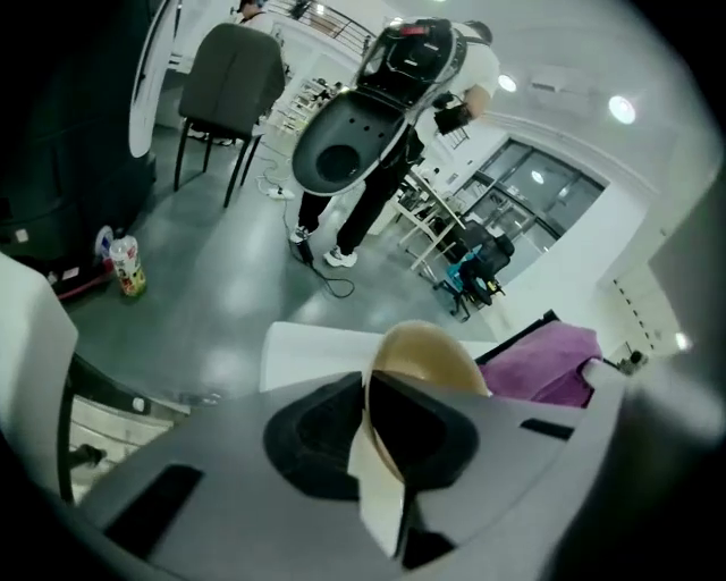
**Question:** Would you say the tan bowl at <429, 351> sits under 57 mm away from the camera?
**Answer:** No

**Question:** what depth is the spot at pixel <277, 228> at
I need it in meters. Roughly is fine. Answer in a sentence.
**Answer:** Looking through the camera, the spot at pixel <277, 228> is about 0.87 m away.

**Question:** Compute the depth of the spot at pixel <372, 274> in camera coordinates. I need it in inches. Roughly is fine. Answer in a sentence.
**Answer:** Seen from the camera, the spot at pixel <372, 274> lies at a depth of 49 in.

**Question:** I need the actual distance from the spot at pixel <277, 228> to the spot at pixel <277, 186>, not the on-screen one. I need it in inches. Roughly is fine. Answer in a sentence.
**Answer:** Going straight from the spot at pixel <277, 228> to the spot at pixel <277, 186> covers 22 in.

